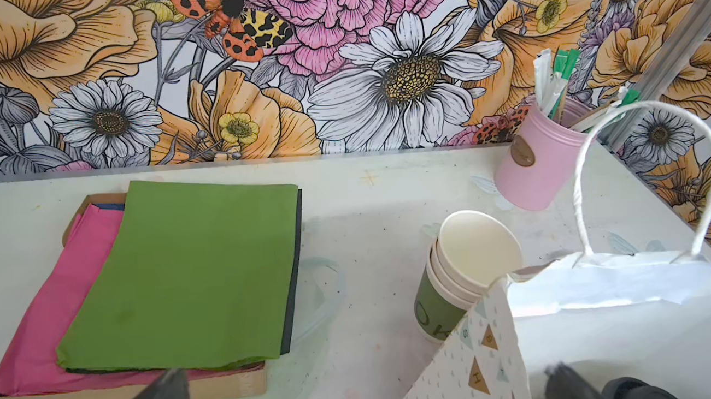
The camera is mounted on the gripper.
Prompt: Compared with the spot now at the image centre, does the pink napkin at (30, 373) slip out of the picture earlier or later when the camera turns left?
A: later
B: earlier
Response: A

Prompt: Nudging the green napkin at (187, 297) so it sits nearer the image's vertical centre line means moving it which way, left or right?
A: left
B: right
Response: B

